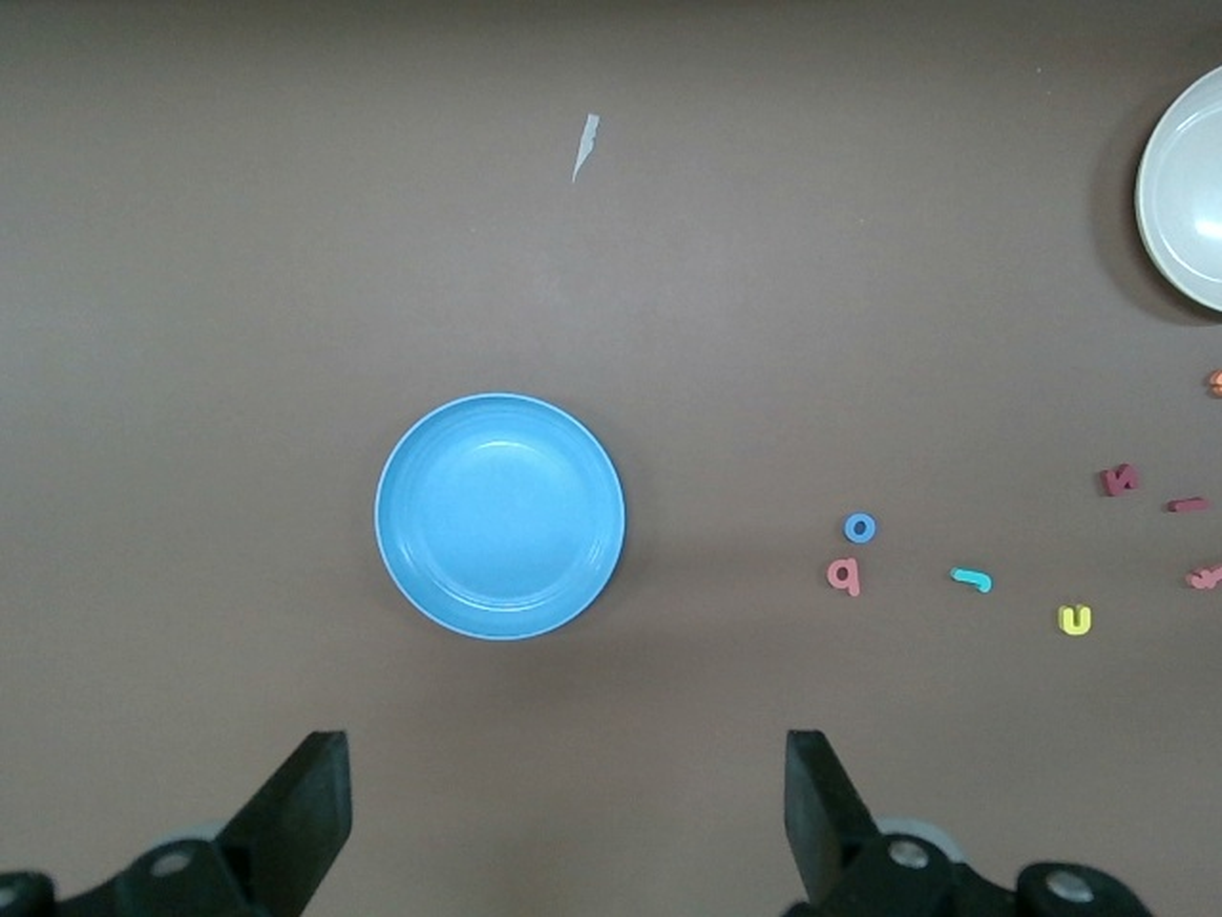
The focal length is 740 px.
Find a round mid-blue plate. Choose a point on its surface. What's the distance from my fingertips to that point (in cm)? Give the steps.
Where the fingertips would meet: at (570, 746), depth ~ 16.4 cm
Round mid-blue plate: at (499, 507), depth ~ 60.6 cm
Ahead = object depth - fingertip depth = 60.6 - 16.4 = 44.2 cm
Right of the fingertips ~ -8.6 cm
Down from the fingertips ~ -2.9 cm
Distance = sqrt(ahead**2 + right**2 + down**2) = sqrt(44.2**2 + (-8.6)**2 + (-2.9)**2) = 45.1 cm
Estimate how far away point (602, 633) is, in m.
0.62
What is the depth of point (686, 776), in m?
0.63
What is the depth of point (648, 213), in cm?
58.9
